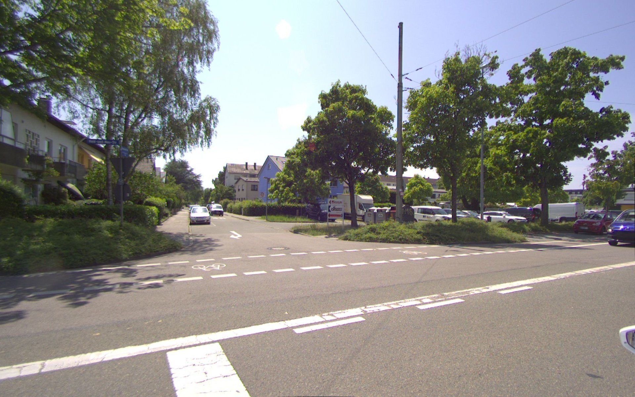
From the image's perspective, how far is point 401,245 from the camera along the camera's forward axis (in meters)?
12.3

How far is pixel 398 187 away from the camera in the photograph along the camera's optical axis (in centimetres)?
1676

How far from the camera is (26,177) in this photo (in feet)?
59.5

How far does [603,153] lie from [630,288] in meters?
31.1

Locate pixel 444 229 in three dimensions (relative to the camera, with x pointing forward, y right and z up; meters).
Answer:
(15.56, 5.93, -1.30)

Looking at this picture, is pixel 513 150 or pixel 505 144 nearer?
pixel 505 144

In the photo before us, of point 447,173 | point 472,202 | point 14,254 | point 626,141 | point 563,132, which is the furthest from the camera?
point 472,202

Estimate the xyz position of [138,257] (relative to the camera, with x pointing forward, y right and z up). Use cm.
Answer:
(950, -528, -158)

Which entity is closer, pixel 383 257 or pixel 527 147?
pixel 383 257

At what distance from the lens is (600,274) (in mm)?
7289

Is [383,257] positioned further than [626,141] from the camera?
No

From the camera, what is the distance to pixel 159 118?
51.9 feet

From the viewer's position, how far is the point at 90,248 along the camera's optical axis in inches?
335

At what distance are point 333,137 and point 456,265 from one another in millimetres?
13084

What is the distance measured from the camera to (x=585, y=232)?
21.1m

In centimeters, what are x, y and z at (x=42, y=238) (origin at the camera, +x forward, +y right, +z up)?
(826, -705, -92)

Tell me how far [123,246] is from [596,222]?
1062 inches

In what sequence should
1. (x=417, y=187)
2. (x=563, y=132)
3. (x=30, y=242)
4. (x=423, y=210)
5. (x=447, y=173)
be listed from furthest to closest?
(x=417, y=187)
(x=423, y=210)
(x=563, y=132)
(x=447, y=173)
(x=30, y=242)

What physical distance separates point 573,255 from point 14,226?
16.5 m

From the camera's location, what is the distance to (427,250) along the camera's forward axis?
10.8 meters

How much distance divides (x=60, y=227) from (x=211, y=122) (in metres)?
9.74

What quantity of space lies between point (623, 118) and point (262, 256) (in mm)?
26433

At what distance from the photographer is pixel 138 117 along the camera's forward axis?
1769cm
